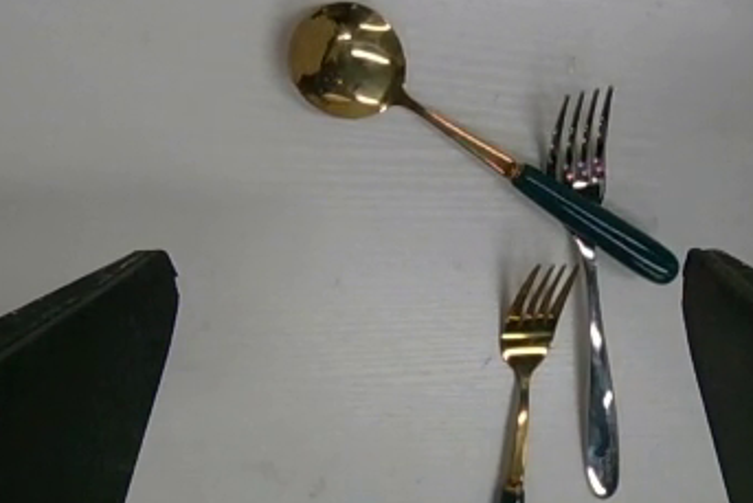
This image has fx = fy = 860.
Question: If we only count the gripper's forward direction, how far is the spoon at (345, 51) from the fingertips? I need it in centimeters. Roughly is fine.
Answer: 14 centimeters

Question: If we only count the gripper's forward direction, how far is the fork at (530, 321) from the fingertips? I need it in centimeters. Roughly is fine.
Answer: 10 centimeters

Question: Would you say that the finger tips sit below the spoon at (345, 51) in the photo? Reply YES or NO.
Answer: YES

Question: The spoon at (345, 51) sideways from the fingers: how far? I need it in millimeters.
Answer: 32 millimeters left

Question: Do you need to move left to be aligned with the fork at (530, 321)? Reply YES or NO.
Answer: NO

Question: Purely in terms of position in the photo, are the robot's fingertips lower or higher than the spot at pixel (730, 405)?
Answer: higher

